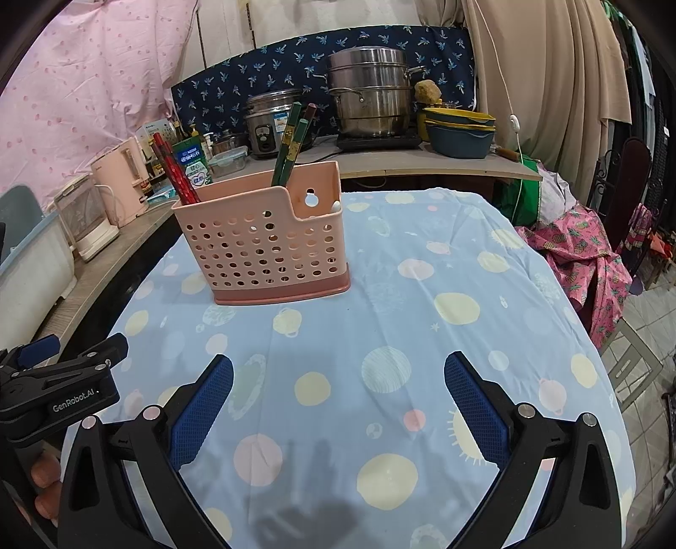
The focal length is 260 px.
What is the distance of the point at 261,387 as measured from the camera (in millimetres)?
231

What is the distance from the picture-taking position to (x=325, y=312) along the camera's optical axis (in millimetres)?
297

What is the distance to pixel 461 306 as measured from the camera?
0.909 feet

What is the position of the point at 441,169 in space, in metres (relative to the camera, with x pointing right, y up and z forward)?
(0.264, 0.299, 0.600)

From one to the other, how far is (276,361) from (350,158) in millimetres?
660

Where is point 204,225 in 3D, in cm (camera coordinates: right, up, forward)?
(-14.7, 6.3, 25.2)

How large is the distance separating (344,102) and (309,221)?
67.5cm

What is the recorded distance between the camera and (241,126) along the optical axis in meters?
1.058

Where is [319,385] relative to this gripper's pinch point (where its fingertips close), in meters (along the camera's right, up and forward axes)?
(-0.020, -0.057, 0.099)

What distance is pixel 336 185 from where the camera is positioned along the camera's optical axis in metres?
0.278

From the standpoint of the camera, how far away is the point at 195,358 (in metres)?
0.261

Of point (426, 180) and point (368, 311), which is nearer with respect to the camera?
point (368, 311)

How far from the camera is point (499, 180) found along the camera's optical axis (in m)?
0.730

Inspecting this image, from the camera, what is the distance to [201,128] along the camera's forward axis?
3.412 feet

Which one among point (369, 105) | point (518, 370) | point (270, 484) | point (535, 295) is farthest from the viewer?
point (369, 105)

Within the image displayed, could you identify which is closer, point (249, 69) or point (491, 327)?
point (491, 327)

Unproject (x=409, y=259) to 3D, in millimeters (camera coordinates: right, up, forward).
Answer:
(97, 34, 354)

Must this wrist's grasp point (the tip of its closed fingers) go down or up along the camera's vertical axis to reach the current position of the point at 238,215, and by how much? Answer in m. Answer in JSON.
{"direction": "up", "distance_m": 0.105}

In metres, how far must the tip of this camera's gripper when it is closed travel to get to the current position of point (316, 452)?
0.114

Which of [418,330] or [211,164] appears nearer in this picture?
[418,330]

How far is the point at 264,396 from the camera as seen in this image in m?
0.224

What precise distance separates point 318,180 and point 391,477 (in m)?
0.303

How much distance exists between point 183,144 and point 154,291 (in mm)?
523

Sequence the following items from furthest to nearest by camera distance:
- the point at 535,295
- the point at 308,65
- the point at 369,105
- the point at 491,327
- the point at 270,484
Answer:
the point at 308,65
the point at 369,105
the point at 535,295
the point at 491,327
the point at 270,484

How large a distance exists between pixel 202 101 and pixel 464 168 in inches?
48.07

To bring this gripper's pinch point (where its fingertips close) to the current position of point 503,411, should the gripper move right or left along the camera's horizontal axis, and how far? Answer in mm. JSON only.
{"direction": "right", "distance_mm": 48}

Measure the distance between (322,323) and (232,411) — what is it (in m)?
0.134
